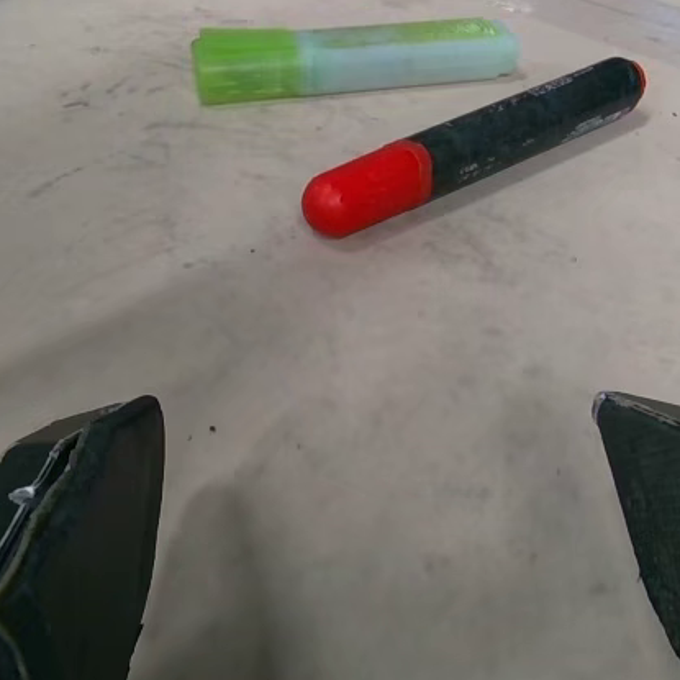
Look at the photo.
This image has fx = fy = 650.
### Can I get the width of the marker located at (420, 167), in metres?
0.017 metres or so.

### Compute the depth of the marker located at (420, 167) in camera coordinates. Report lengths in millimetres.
It's 159 millimetres away.

